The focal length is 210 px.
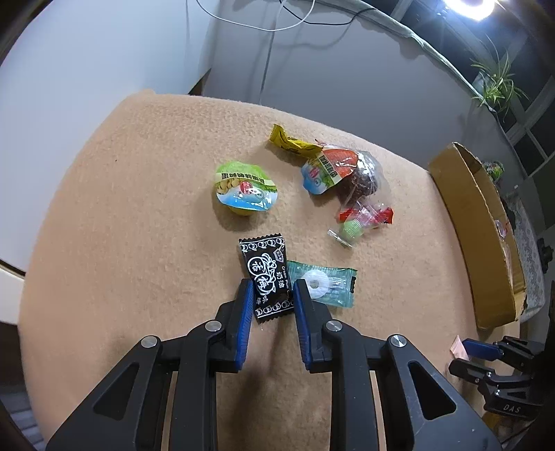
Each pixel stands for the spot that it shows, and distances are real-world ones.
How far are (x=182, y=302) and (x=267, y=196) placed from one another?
8.1 centimetres

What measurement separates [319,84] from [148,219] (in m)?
0.597

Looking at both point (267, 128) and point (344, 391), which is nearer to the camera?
point (344, 391)

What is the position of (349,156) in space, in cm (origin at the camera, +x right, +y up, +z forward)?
(5.9, 5.7, 15.2)

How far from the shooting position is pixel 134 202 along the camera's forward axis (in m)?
0.123

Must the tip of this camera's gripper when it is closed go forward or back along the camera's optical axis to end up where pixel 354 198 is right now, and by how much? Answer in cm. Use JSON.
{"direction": "forward", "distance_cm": 2.3}

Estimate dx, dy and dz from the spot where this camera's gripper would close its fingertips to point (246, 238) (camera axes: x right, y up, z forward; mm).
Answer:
(-17, 30, 0)

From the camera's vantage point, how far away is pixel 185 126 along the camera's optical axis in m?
0.161

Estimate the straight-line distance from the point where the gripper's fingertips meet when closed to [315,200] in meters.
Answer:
0.073

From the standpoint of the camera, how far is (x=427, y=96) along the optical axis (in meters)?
0.437

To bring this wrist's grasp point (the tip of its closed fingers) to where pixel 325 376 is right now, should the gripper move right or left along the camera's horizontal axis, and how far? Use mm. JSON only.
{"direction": "right", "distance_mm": 33}

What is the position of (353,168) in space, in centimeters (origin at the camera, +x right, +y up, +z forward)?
(6.0, 4.7, 14.9)

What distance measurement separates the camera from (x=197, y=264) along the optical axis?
0.390ft

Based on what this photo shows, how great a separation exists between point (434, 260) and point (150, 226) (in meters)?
0.254

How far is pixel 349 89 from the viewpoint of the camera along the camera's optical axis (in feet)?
1.628

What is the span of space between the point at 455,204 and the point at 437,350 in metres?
0.188

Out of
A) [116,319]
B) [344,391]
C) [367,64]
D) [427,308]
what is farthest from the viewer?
[367,64]

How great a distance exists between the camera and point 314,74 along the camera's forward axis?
47.0 cm

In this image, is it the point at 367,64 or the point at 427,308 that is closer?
the point at 427,308

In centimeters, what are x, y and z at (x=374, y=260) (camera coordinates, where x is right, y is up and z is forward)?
(7.9, -2.3, 15.4)

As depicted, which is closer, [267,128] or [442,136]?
[267,128]

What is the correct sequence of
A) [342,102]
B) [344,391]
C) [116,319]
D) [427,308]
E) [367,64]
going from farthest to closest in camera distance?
[342,102], [367,64], [427,308], [116,319], [344,391]

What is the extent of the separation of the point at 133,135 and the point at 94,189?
6.0cm

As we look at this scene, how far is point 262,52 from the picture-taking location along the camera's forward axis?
42.2 cm

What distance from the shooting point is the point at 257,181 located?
0.442 ft

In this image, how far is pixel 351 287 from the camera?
128 millimetres

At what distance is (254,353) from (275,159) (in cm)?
14.3
